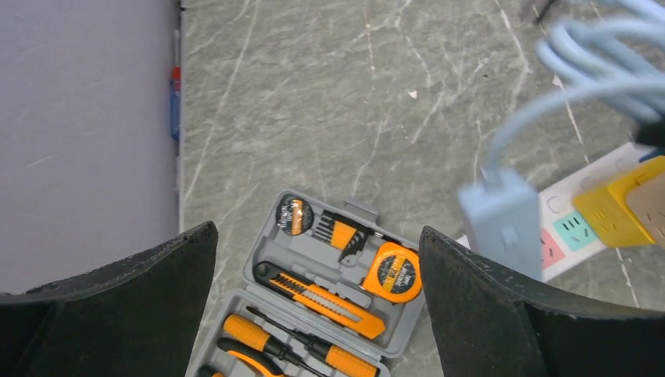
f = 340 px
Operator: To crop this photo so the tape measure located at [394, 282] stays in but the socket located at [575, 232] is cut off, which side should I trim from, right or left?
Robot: Right.
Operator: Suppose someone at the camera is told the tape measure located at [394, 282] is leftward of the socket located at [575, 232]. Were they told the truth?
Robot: Yes.
